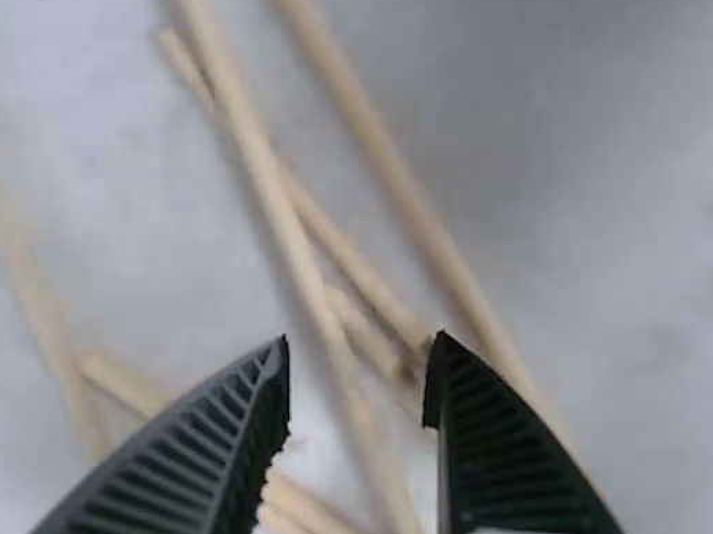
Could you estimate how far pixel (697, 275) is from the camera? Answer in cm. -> I'd estimate 14 cm.
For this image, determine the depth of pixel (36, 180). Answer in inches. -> About 5 in from the camera.
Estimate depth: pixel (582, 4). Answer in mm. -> I'd estimate 122 mm.
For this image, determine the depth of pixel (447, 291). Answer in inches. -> Around 6 in.
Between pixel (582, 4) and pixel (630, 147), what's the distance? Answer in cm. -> roughly 3 cm
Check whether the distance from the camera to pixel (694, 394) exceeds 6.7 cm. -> Yes
